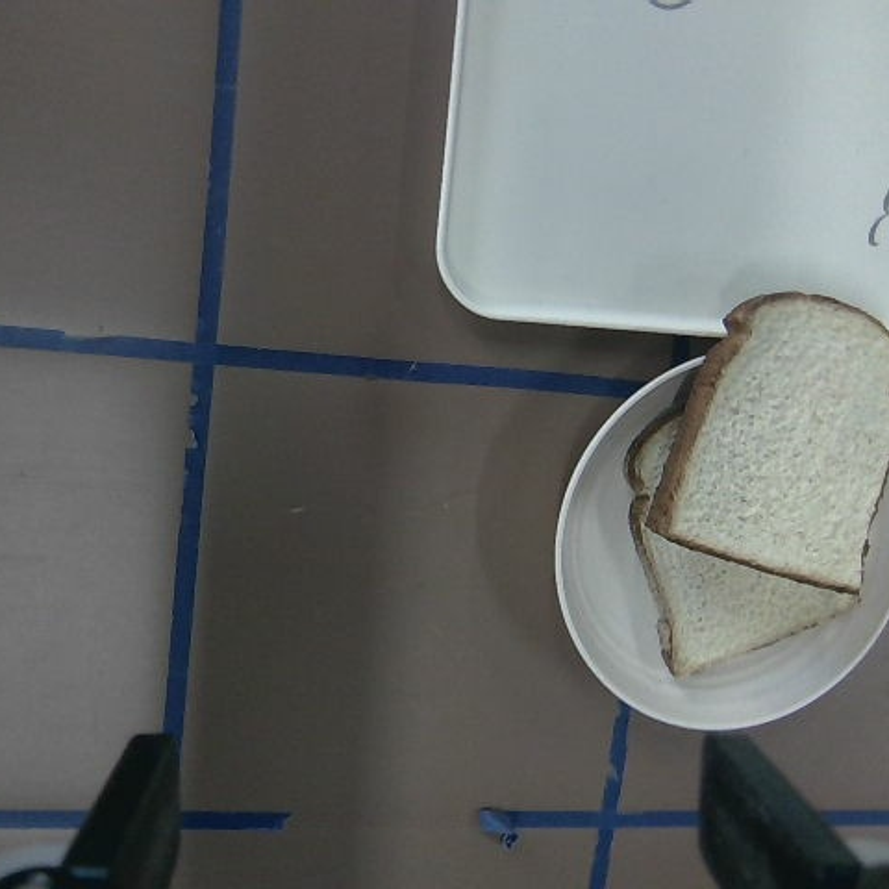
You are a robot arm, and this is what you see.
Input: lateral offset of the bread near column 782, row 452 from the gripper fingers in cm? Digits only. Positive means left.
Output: -18.4
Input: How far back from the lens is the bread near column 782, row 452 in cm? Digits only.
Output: 41.0
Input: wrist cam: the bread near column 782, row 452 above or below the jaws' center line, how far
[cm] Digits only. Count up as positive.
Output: 2.7
